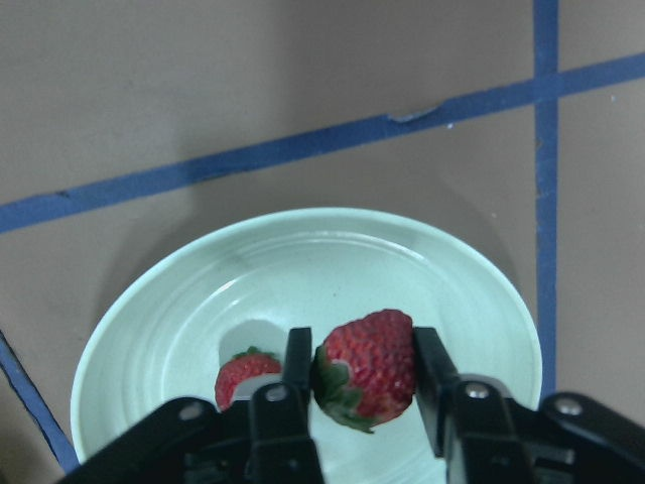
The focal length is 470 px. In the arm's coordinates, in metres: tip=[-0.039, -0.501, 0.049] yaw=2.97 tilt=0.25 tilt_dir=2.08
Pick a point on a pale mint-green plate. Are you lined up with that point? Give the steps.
Pale mint-green plate: pixel (316, 267)
Where the gripper would land: (364, 354)
Offset right in the picture: about -0.011 m
Offset up in the picture: about 0.014 m
Picture right, in the arm's axes = (cos(yaw), sin(yaw)) = (cos(2.97), sin(2.97)) = (-0.985, 0.171)
Picture up, in the arm's axes = (-sin(yaw), cos(yaw)) = (-0.171, -0.985)
Move = offset right * picture right + offset up * picture up = -0.011 * (-0.985, 0.171) + 0.014 * (-0.171, -0.985) = (0.008, -0.016) m
Goal = tip + move = (-0.039, -0.501) + (0.008, -0.016) = (-0.031, -0.517) m
Length of the move = sqrt(0.008^2 + (-0.016)^2) = 0.018 m
Lined up (within 0.02 m)? 0.018 < 0.02, so yes
